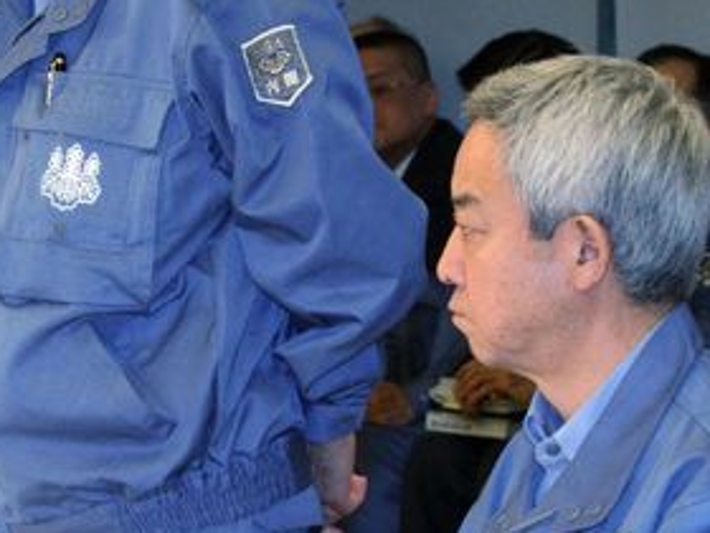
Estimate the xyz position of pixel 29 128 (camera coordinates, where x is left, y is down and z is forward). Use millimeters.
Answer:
(275, -116, 3891)

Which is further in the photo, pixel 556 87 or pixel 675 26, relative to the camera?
pixel 675 26

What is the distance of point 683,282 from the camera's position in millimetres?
3889

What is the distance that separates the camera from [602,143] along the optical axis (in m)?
3.84

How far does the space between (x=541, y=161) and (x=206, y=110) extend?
0.28m

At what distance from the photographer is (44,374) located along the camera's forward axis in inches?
148

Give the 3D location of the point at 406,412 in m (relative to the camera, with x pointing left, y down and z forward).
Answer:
(-0.09, 0.27, 8.44)

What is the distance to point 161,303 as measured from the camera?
3850mm

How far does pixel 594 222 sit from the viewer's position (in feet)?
12.6

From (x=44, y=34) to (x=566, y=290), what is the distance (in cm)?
49

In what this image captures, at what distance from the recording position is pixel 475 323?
391 centimetres

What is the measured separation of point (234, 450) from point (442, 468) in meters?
4.33

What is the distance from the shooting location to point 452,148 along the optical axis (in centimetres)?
885

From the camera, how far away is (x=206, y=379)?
12.5ft

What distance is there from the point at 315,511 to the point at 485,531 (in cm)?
16

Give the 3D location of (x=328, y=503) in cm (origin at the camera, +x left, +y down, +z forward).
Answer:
(2, 21, 408)

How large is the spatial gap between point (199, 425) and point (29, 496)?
151mm

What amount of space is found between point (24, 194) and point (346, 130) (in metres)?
0.27

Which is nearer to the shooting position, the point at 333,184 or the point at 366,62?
the point at 333,184

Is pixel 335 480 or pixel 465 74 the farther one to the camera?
pixel 465 74

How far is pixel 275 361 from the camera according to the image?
3.93 m
